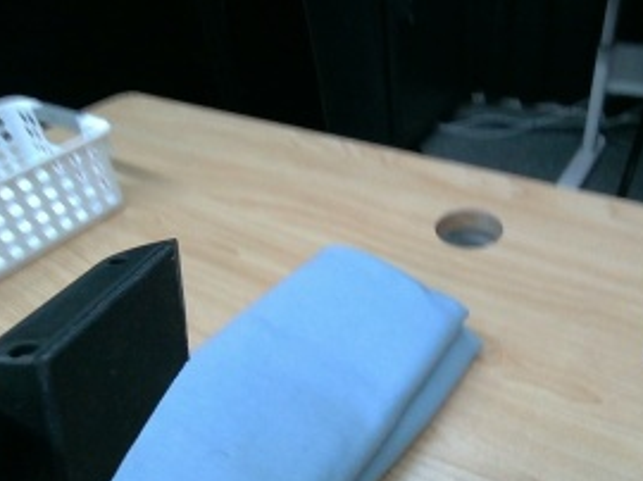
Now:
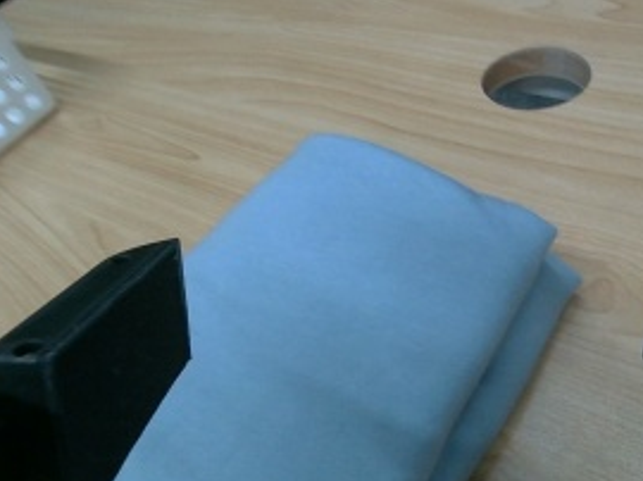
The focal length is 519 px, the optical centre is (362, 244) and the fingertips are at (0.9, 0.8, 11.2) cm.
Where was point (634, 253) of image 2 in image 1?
[516, 337]
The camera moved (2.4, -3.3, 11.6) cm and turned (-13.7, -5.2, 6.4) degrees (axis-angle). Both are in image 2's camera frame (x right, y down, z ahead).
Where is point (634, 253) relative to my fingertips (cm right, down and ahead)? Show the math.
Match in image 1: (516, 337)
Lens distortion: small
With the camera's turn undone = (516, 337) rotated by (13.7, 5.2, -6.4) degrees = (570, 192)
Parallax in x = 570 - 634 = -64 px
Pixels from centre = 570 - 362 = 208 px
Depth = (focal length × move right - pixels from centre × move ahead) / parallax = (519 × 2.4 - 208 × 11.6) / (-64) = (1245.6 - 2412.8) / (-64) = -1167.2 / (-64) = 18.2 cm
Right of the camera = (x - centre x) × depth / focal length = (634 - 362) × 18.2 / 519 = 9.5 cm
Down from the camera = (y - centre y) × depth / focal length = (253 - 244) × 18.2 / 519 = 0.3 cm
Offset = (right, down, depth) - fingertips = (9.5, 0.3, 18.2) - (0.9, 0.8, 11.2) = (8.6, -0.5, 7.0) cm
If I closed now, would that point be between the fingertips? no
